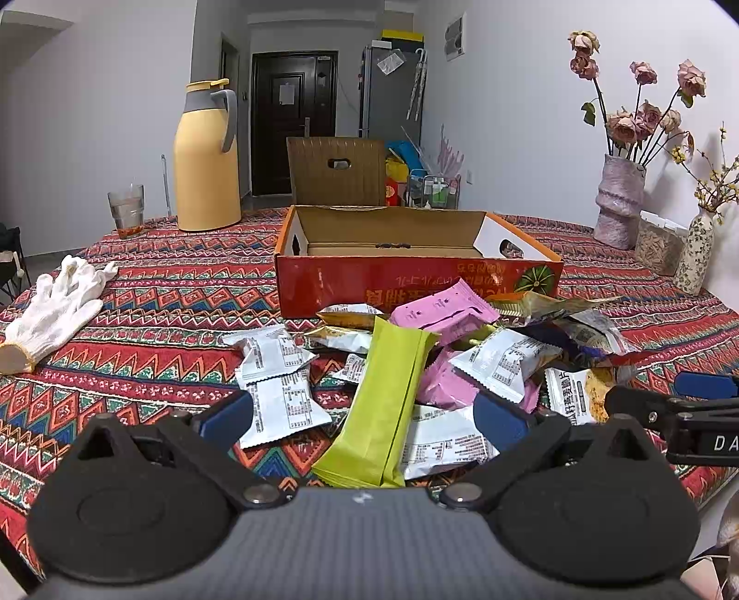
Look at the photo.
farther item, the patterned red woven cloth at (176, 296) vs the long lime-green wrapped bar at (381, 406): patterned red woven cloth
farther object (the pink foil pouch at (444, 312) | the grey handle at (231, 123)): grey handle
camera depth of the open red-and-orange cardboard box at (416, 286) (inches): 13.7
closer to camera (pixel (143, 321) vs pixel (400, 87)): pixel (143, 321)
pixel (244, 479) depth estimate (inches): 2.5
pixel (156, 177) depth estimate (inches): 93.4
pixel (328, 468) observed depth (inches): 7.3
